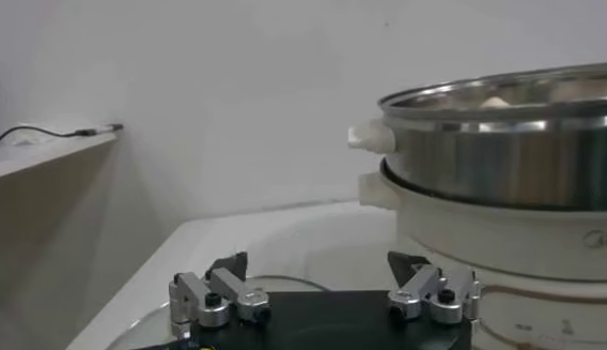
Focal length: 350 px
is the steamer seen at column 522, row 167 closer than 48 cm to the camera
(yes/no)
=> Yes
What's the spatial distance between pixel column 356, row 236 and the steamer seen at column 522, row 167?
=> Approximately 35.0 cm
Let me know the depth of pixel column 95, row 29.
=> Approximately 65.5 cm
what is distance of pixel column 356, row 236 to the camera
=> Approximately 56.9 cm
Which is farther away in this picture, pixel column 109, row 123 or pixel column 491, row 285?
=> Pixel column 109, row 123
Which is the closer of the two, pixel column 275, row 16 or pixel column 476, row 133?
=> Pixel column 476, row 133
